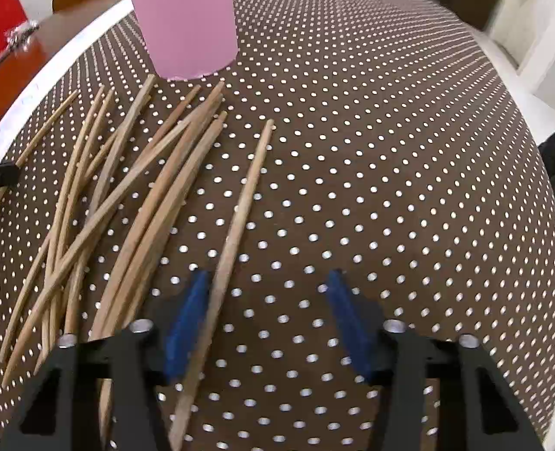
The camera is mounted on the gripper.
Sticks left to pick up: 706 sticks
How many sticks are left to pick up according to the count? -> There are 706 sticks left to pick up.
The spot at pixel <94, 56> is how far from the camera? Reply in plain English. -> Approximately 19.1 cm.
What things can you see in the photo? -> There are thin wooden sticks, a pink container, a brown cloth with white dots, and the gripper's black and blue fingers.
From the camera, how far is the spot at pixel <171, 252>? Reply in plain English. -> Depth: 11.9 cm.
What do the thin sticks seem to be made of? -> Light brown wood
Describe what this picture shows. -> A gripper with black and blue fingers is held over a pile of thin wooden sticks on a polka-dot cloth, with a pink container behind them.
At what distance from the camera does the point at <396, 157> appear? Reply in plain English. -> The point at <396, 157> sits about 14.8 cm away.
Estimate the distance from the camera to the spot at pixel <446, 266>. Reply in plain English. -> 12.3 cm, roughly.
